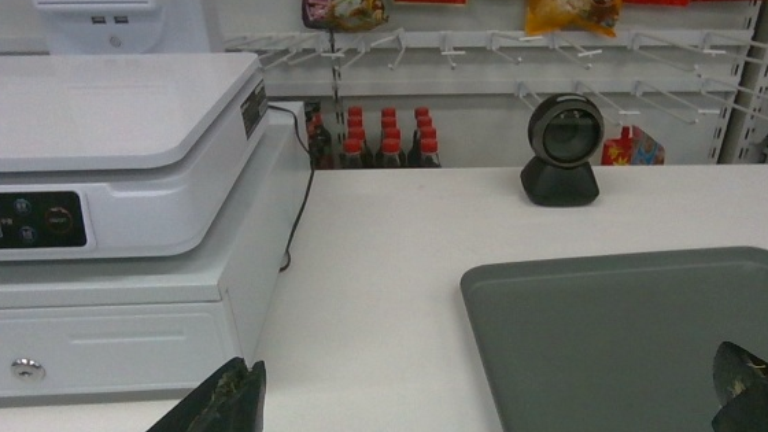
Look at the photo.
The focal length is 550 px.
The estimated depth of the tray from the camera is 46.4 cm.
